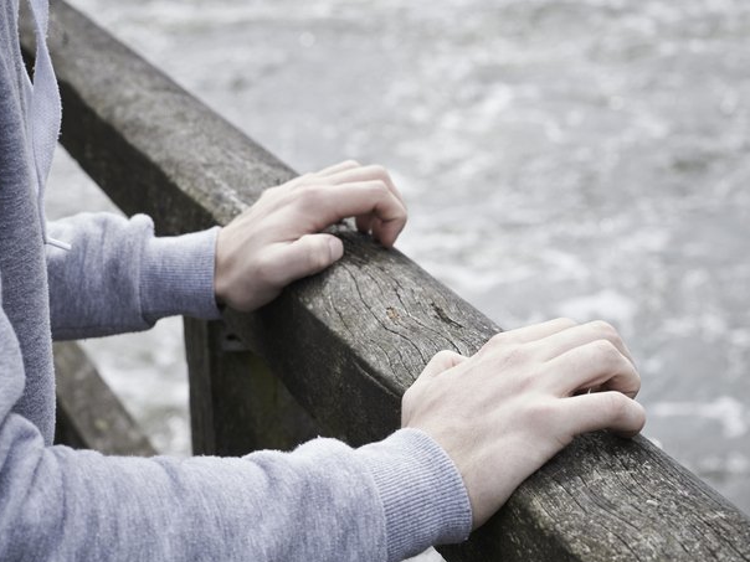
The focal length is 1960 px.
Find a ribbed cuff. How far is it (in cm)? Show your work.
Location: (417, 493)
Edge pixels: (396, 432), (436, 544)
Span in the image = sqrt((436 - 396)**2 + (544 - 432)**2) = 119 px
Actual span ~ 8.5 cm
Depth = focal length * actual span / span in the image = 1960 * 8.5 / 119 = 140.0 cm
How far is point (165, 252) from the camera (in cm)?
174.3
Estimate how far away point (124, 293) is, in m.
1.752
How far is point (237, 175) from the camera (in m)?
1.875
